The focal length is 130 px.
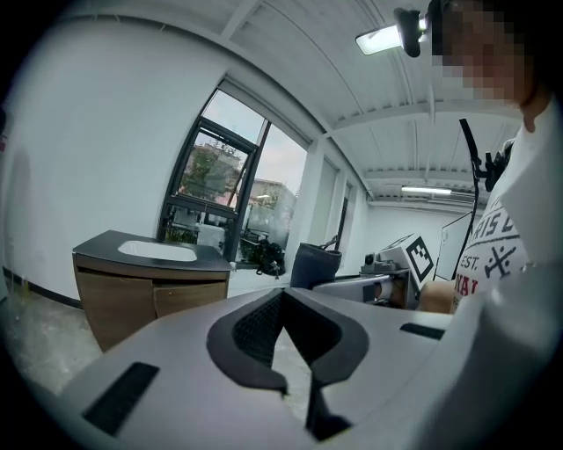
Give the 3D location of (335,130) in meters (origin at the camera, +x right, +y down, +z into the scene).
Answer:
(0.862, -1.500, 1.790)

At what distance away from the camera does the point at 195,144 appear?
1135 mm

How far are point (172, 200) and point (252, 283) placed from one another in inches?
46.11

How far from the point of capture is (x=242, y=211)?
1482 mm

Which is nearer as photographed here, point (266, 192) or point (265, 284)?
point (265, 284)

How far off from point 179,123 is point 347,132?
8.042ft

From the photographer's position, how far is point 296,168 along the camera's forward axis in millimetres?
2120

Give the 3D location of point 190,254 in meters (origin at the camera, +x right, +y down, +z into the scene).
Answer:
(-0.583, 0.196, 0.742)

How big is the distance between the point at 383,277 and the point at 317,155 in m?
2.227

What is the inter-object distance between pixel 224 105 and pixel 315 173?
5.170 feet

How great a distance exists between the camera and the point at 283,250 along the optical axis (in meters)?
2.007

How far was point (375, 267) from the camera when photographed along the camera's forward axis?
171 millimetres

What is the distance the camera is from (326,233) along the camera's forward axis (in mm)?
2612

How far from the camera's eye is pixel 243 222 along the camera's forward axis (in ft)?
5.414

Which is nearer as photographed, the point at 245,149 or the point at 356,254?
the point at 245,149

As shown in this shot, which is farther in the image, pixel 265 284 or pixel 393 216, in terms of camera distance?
pixel 393 216

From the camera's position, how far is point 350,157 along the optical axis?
2.392 meters

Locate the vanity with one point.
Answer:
(149,281)
